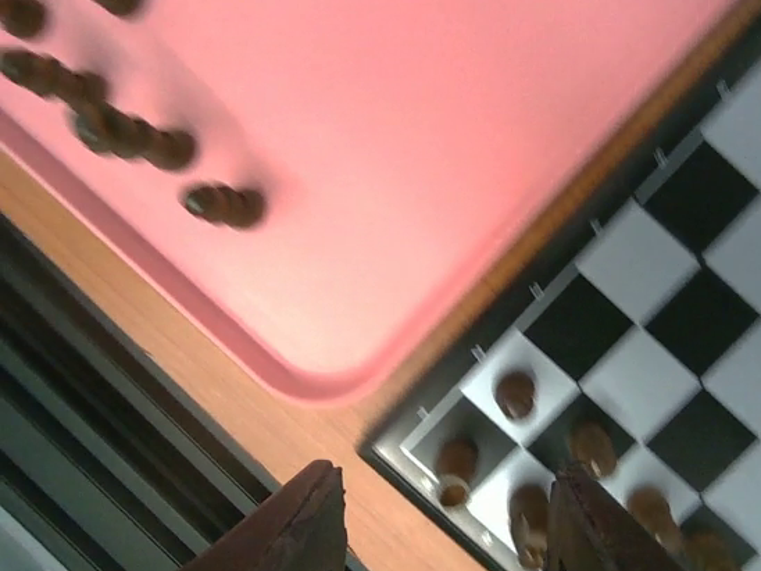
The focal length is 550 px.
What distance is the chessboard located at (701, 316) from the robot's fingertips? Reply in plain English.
Around 5.6 inches, I'd say.

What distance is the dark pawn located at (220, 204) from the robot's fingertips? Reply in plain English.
Around 5.4 inches, I'd say.

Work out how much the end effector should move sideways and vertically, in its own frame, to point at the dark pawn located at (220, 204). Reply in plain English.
Shift 3.2 inches to the left and 0.8 inches up.

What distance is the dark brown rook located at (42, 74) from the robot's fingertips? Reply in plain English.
Around 7.9 inches, I'd say.

